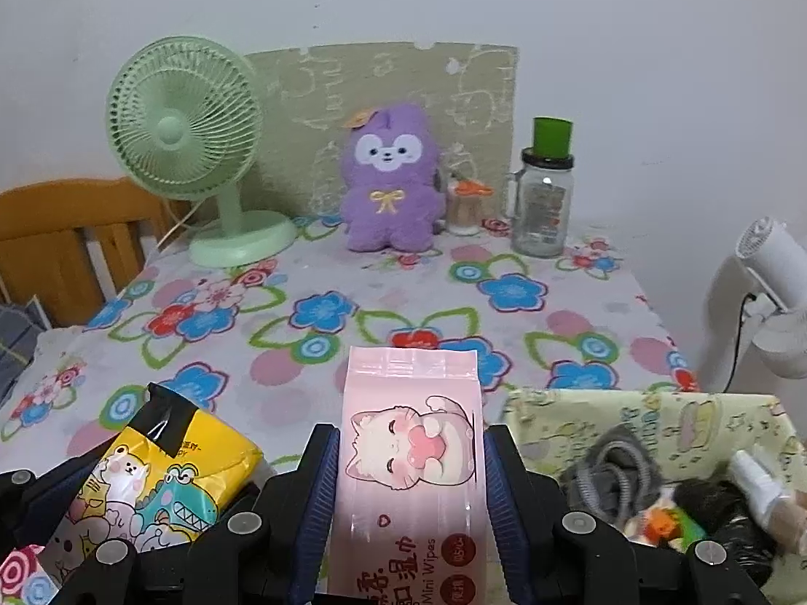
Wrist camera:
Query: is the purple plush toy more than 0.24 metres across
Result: No.
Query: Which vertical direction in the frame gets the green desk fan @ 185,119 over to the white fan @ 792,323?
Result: Down.
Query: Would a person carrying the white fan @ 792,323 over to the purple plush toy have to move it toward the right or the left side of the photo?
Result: Left.
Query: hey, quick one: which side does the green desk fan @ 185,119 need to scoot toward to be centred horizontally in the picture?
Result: Right.
